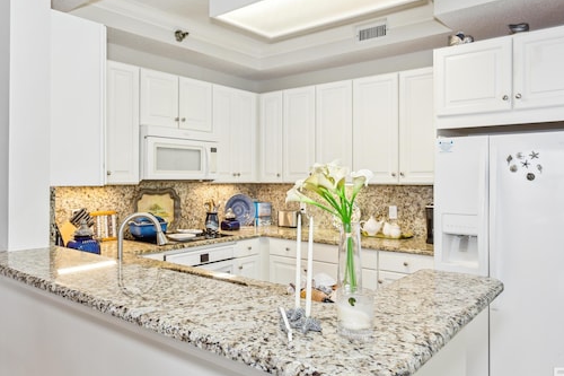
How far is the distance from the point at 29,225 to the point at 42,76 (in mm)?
771

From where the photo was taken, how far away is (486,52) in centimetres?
287

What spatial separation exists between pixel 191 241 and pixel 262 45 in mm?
2091

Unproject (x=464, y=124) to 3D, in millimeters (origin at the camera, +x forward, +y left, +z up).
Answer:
(3005, -1240, 432)

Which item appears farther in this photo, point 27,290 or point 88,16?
point 88,16

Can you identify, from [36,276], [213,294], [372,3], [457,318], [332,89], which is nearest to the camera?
[457,318]

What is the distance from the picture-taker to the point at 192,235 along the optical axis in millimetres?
3786

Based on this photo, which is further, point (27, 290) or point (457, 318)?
point (27, 290)

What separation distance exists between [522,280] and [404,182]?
1.23m

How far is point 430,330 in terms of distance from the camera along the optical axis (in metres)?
1.07

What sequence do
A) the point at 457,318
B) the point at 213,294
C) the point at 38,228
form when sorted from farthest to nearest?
the point at 38,228 → the point at 213,294 → the point at 457,318

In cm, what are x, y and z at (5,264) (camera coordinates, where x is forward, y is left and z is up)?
(189, 121, -34)

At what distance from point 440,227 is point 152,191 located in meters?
2.48

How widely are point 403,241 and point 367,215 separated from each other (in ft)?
1.88

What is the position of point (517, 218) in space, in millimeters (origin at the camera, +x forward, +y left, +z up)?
(2682, -1416, -182)

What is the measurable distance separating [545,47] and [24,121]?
2976 millimetres

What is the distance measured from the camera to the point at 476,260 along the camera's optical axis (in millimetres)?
2867

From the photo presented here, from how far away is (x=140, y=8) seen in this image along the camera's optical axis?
336 centimetres

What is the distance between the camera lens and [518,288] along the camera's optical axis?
2.68 metres

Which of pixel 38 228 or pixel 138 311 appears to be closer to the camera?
pixel 138 311

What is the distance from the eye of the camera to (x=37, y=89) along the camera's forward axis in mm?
2202

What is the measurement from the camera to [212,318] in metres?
1.16

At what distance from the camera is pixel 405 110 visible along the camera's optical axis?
362 centimetres
